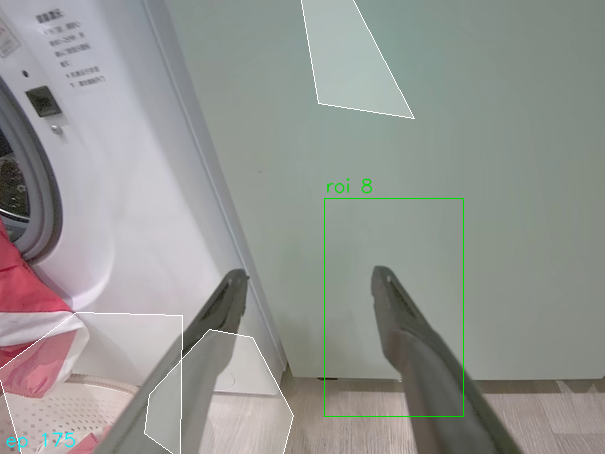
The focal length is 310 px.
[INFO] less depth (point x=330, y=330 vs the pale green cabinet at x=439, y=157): the pale green cabinet at x=439, y=157
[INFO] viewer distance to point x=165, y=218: 28.3 cm
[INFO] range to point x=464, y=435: 5.6 cm
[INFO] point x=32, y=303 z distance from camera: 36.6 cm
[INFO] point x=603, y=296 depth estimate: 29.0 cm
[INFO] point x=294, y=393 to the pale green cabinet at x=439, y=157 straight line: 45.7 cm
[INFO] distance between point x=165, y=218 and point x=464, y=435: 27.9 cm
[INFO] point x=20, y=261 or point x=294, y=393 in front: point x=20, y=261
